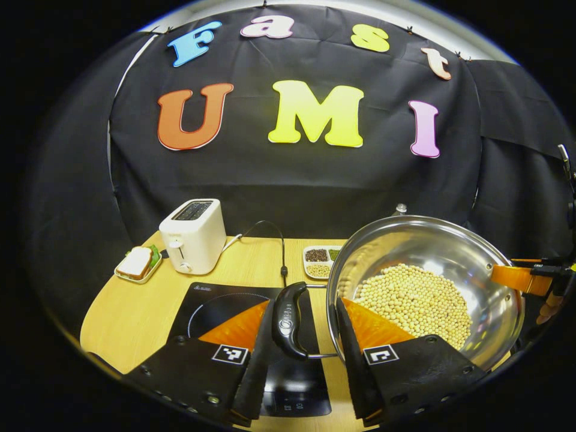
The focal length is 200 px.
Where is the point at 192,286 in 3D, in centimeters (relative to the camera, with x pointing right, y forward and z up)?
(-21.7, 36.6, -17.5)

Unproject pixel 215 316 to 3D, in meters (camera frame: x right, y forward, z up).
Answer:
(-0.141, 0.292, -0.208)

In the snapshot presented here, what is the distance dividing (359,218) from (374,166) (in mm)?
231

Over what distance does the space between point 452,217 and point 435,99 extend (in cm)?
61.9

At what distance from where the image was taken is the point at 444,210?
640 millimetres

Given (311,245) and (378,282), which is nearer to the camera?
(378,282)

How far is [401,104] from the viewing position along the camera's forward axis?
523mm

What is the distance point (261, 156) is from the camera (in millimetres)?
631

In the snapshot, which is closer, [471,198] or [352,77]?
[352,77]

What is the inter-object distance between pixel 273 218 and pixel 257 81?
57.9 cm

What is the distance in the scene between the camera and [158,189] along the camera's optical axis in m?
0.641

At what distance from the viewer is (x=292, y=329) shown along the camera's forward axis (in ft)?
0.349

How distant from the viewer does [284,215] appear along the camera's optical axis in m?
0.709

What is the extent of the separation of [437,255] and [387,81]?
28.98 inches

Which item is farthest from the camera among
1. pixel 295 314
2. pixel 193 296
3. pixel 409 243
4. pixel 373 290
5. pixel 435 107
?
pixel 435 107

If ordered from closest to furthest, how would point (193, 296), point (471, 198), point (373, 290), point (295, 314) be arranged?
1. point (295, 314)
2. point (373, 290)
3. point (193, 296)
4. point (471, 198)

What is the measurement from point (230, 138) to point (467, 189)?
1.032 m

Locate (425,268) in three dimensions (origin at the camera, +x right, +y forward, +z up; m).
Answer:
(0.186, 0.204, -0.082)

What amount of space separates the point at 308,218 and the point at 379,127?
47.5 centimetres

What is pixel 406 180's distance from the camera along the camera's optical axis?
0.628 meters

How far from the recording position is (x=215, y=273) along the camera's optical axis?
0.465 meters

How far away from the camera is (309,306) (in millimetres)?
354

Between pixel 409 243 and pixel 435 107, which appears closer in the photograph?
pixel 409 243
